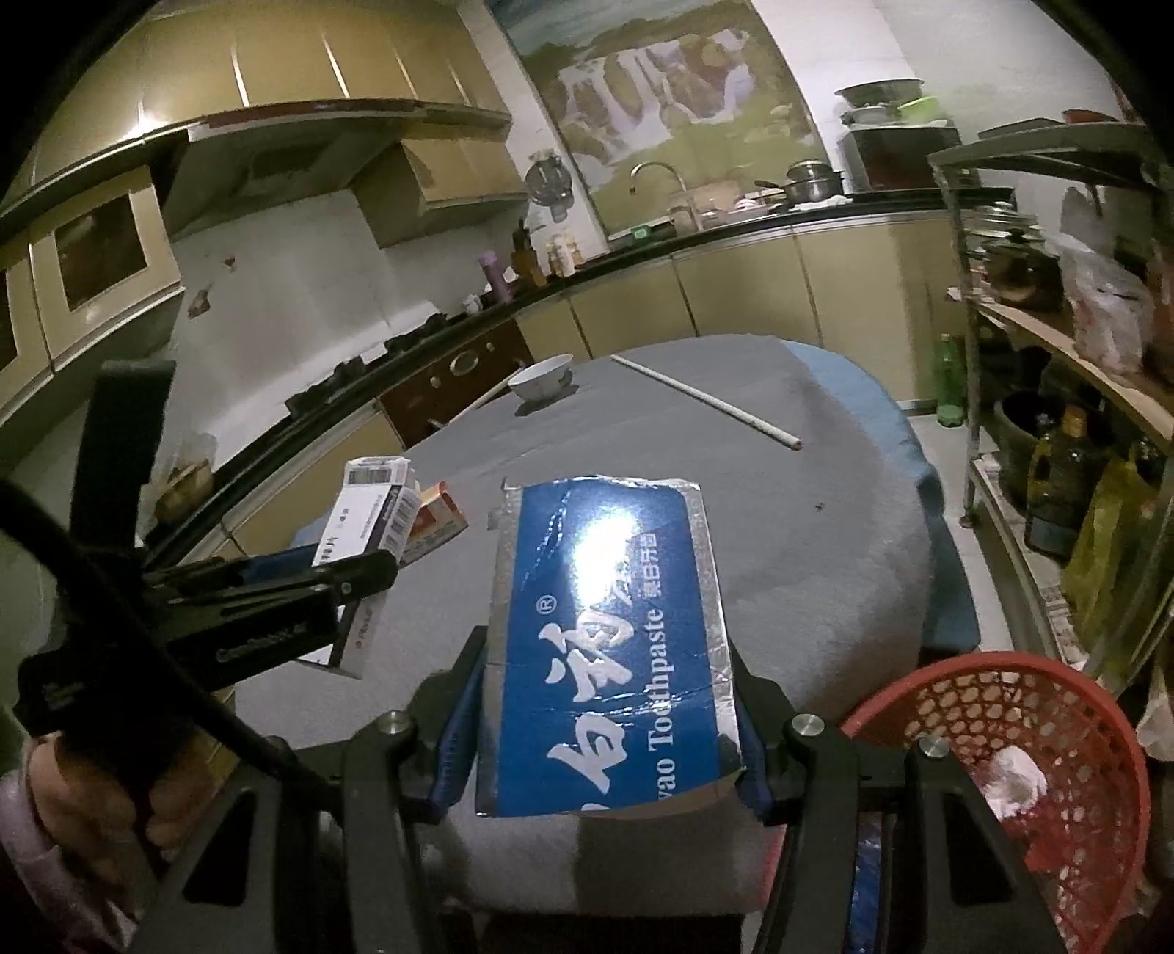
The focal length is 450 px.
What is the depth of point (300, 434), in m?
0.711
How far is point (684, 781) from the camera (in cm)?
7.2
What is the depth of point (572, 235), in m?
1.902
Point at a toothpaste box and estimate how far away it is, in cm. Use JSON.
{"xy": [609, 684], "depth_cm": 8.6}
